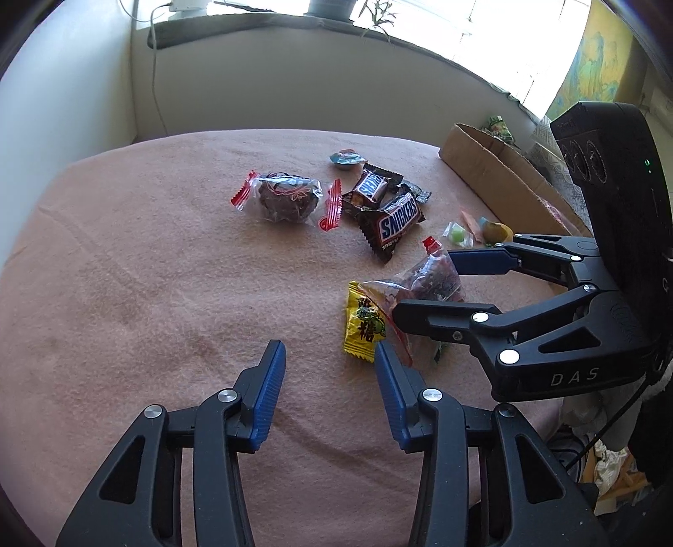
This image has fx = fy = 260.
**So how far away from us is the pink-covered bench near column 126, row 295 in this picture? Report lengths in mm. No need to be exact.**
Looks like 127 millimetres.

**Can you tell how far the point at column 500, row 286 is from the camera? Report lengths in mm. No need to be exact.**
Close to 202 millimetres.

**What depth does the camera see the point at column 441, row 70 at? Report lengths in mm. No need to be exact.**
566 millimetres.

**Could you check if the point at column 374, row 297 is closer to the camera than 200 millimetres? Return a boolean.**
True

**Can you tell how far the point at column 533, row 397 is from the camera? Report lengths in mm. No need to be exact.**
Approximately 65 millimetres.

**Please report the distance between the lens and the point at column 474, row 325. Report lengths in mm. No need to be exact.**
93 millimetres from the camera.

**depth of the point at column 539, row 238
Report lengths in mm. No need to be exact.**
145 millimetres or so.

**Range to the point at column 467, row 263? Report lengths in mm. No need to be exact.**
Looks like 166 millimetres.

